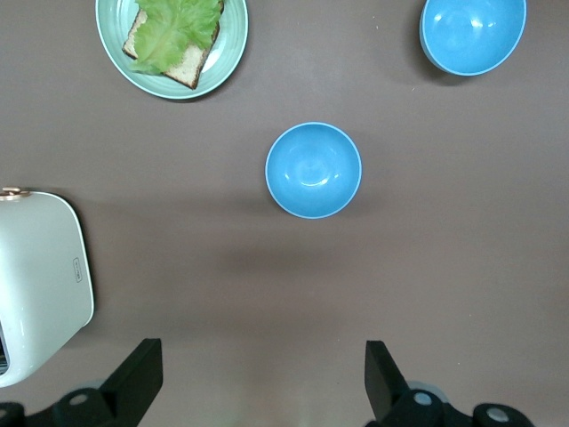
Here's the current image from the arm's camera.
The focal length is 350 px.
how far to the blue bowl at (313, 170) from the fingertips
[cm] Approximately 37.7 cm.
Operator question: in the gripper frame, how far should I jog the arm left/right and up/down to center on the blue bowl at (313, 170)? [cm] 4.8 cm to the right; 10.1 cm up.
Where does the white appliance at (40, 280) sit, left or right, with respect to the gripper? Left.
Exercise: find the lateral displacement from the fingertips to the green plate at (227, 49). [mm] 74 mm to the left.
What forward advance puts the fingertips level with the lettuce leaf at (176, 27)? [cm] Approximately 30.8 cm.
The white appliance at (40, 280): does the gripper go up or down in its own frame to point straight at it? Down.
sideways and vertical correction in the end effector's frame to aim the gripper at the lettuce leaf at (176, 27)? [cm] 13.5 cm to the left; 28.5 cm up.
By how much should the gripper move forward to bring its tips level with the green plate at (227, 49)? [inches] Approximately 13.4 in.
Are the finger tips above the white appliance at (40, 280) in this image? No.
